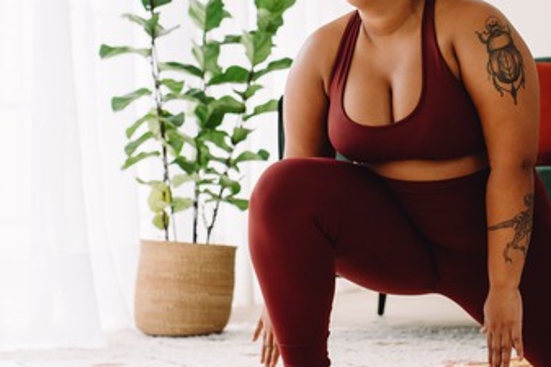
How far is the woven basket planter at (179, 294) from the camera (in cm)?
297.7
